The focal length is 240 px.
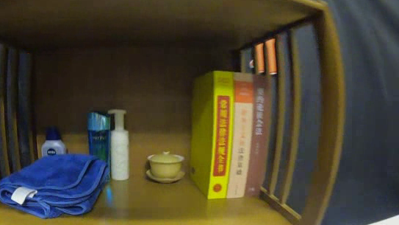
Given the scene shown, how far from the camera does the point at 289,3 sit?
0.324 meters

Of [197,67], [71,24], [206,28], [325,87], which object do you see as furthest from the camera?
[197,67]

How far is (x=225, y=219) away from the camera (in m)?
0.368

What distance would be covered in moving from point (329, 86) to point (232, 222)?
0.931ft

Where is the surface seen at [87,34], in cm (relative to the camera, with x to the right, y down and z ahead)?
(-22.8, -20.5, 46.6)

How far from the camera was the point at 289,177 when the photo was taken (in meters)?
0.403

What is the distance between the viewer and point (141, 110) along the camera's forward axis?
59.9 centimetres

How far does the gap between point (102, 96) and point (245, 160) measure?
15.21 inches

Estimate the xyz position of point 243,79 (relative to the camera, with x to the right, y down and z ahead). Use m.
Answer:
(0.090, -0.077, 0.478)

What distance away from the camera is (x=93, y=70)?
57.1 cm

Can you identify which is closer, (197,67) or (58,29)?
(58,29)

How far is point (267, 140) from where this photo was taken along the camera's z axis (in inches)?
19.33

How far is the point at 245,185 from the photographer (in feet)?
1.581

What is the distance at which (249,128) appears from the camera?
1.570ft

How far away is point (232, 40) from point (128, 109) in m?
0.327

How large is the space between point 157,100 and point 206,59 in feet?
0.604

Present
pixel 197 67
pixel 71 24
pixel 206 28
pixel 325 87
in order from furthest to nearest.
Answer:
pixel 197 67 → pixel 206 28 → pixel 71 24 → pixel 325 87

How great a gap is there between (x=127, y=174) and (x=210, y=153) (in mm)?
228

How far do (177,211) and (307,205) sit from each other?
225mm

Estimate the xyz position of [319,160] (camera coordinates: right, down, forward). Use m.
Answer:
(0.179, 0.068, 0.315)

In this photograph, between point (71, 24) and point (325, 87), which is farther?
point (71, 24)

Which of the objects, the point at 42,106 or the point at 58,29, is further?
the point at 42,106

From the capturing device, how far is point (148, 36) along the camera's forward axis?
0.520 metres
